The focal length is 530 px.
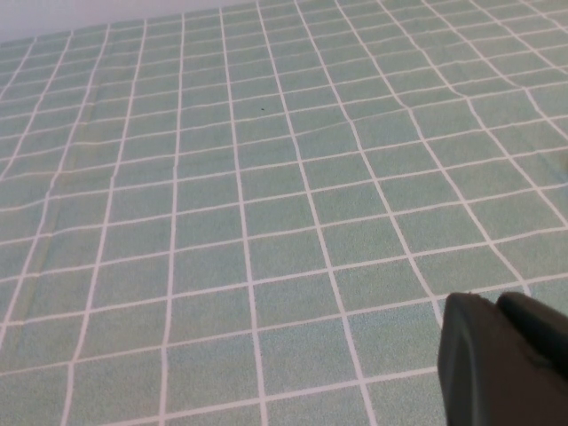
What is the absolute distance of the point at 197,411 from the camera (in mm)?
255

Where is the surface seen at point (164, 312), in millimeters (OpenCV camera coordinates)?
(-66, 53, 304)

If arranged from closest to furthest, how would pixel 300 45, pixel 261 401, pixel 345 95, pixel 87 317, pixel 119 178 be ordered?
pixel 261 401
pixel 87 317
pixel 119 178
pixel 345 95
pixel 300 45

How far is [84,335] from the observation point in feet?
0.980

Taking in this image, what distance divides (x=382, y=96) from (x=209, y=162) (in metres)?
0.164

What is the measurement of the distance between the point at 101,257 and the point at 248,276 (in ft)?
0.329

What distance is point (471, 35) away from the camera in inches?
21.20

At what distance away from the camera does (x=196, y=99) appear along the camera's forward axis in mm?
502

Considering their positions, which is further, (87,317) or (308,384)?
(87,317)

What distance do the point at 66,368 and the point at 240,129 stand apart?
0.241 meters

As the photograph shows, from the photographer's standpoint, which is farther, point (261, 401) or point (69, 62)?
point (69, 62)

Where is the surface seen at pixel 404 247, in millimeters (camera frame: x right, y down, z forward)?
(74, 16, 322)

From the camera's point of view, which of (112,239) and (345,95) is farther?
(345,95)

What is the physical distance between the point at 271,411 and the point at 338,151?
0.217m

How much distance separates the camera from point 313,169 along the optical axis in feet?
1.295

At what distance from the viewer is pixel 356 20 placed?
1.971 feet

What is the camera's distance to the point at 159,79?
544 mm

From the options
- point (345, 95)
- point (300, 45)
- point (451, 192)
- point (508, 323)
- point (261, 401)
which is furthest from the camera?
point (300, 45)

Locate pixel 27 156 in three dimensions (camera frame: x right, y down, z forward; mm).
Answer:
(-213, -53, 456)

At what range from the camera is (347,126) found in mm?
434

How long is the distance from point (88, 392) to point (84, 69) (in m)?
0.418

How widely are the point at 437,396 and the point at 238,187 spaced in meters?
0.202

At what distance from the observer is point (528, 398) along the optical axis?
69mm
